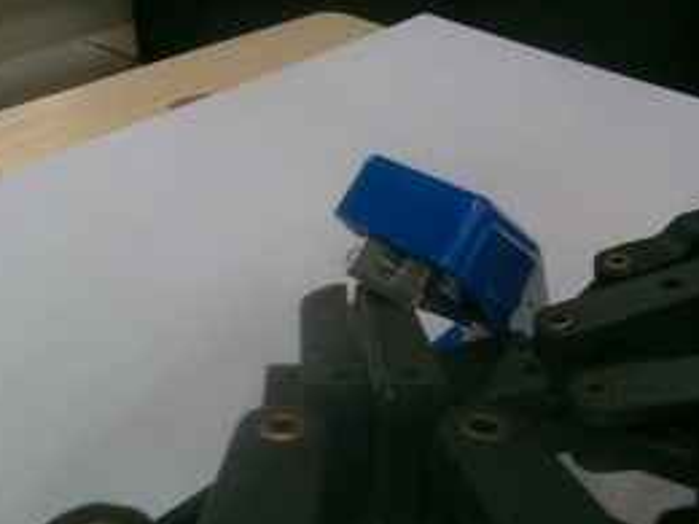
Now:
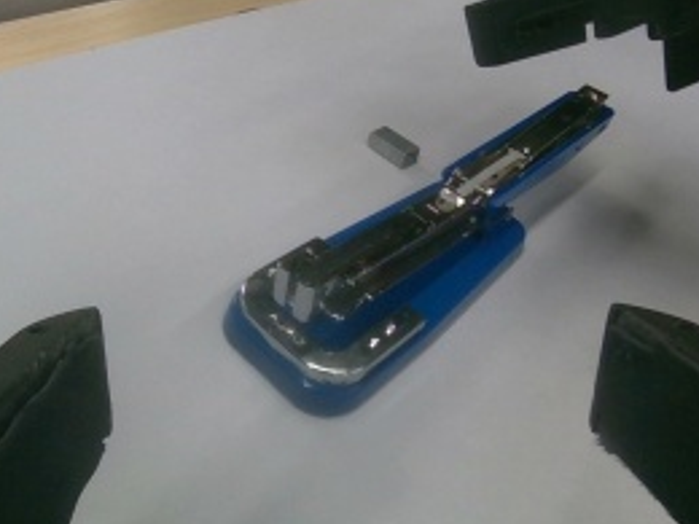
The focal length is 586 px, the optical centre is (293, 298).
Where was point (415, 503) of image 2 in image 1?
out of view
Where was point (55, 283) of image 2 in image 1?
out of view
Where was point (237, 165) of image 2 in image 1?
[193, 316]
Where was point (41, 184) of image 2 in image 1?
out of view
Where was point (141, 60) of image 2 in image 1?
[63, 182]
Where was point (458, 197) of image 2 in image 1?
hidden
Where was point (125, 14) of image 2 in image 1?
[45, 118]
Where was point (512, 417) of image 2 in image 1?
out of view
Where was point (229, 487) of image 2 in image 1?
out of view
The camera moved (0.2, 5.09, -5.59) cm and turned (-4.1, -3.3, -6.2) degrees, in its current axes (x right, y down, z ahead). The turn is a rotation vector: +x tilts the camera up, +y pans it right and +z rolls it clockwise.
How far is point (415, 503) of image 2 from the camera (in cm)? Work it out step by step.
In image 1: out of view, so can't triangulate
Depth ≈ 17.2 cm
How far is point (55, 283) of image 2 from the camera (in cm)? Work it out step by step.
In image 1: out of view, so can't triangulate
Depth ≈ 21.4 cm
